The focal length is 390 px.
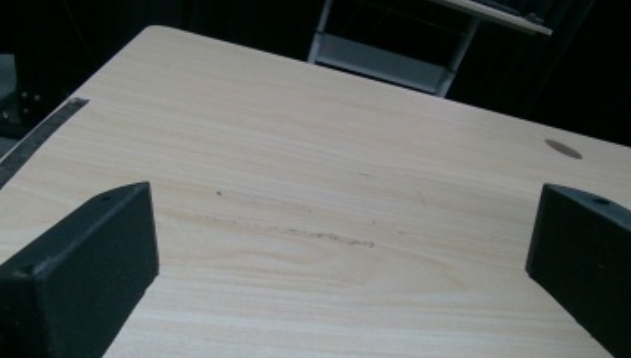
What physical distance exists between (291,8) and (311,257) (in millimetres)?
2018

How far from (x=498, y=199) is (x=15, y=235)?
0.340 m

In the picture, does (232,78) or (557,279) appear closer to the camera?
(557,279)

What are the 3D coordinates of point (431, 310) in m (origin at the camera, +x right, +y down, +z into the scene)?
(0.062, 0.070, 0.212)

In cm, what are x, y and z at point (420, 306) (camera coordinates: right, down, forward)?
(5.6, 6.8, 21.2)

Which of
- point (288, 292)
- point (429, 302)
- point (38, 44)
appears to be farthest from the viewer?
point (38, 44)

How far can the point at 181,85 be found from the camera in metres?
0.349

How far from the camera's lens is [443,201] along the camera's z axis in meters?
0.313

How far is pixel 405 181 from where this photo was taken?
12.61 inches

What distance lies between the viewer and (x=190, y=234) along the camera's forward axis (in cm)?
20.5

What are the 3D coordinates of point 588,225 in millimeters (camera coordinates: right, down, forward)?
(57, 10, 82)

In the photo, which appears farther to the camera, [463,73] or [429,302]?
[463,73]

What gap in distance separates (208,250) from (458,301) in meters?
0.141

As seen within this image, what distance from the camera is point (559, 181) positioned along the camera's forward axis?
423mm

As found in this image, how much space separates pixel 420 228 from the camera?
0.271 m

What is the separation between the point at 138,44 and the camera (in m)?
0.401

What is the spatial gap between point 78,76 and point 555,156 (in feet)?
4.641

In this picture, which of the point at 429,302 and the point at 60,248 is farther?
the point at 429,302

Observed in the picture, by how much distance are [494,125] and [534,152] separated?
0.218ft

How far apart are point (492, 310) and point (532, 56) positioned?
221.5 cm

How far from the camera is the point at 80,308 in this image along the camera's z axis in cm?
6.2

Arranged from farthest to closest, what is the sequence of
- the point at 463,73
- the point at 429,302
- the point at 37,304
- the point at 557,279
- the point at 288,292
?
1. the point at 463,73
2. the point at 429,302
3. the point at 288,292
4. the point at 557,279
5. the point at 37,304

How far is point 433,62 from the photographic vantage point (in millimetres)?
2233
